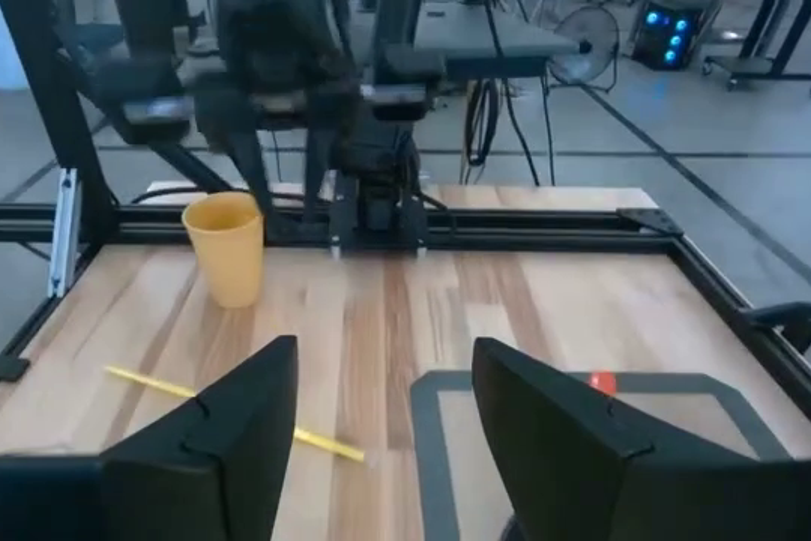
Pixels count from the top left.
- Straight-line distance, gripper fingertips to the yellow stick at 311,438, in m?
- 0.315 m
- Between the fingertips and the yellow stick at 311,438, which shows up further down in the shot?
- the yellow stick at 311,438
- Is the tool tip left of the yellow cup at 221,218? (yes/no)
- no
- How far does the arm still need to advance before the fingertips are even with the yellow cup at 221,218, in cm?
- 41.0 cm
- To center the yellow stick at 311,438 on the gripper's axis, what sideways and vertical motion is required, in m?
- left 0.034 m; down 0.211 m
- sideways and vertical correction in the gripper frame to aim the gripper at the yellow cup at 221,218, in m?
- left 0.137 m; down 0.072 m
